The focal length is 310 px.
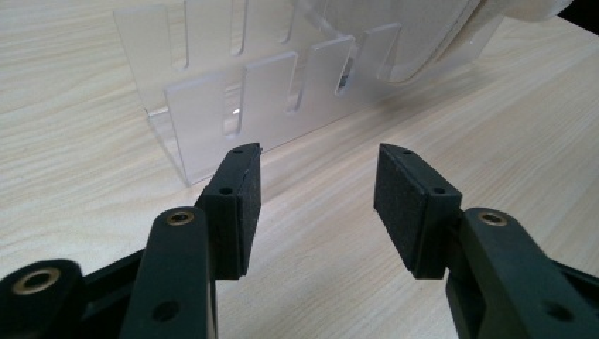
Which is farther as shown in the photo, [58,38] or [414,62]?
[58,38]

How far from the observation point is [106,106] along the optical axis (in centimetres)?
19.9

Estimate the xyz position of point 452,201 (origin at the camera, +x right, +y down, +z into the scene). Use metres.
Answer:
(0.039, 0.008, 0.078)

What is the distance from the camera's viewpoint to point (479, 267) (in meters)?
0.063

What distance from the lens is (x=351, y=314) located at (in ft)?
0.472

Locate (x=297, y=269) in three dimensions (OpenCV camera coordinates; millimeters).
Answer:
(-1, 50, 153)

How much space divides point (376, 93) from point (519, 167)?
116mm

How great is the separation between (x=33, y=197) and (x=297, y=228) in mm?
137

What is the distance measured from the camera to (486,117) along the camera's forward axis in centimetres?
25.1

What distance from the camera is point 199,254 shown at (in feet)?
0.202

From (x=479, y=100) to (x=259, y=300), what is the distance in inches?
9.63

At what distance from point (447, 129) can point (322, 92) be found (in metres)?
0.112

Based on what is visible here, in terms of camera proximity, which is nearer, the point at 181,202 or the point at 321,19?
the point at 181,202

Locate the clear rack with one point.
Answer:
(240, 91)

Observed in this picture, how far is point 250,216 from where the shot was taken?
9.2 cm

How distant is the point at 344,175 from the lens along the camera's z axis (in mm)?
193

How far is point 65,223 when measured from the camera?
150 mm
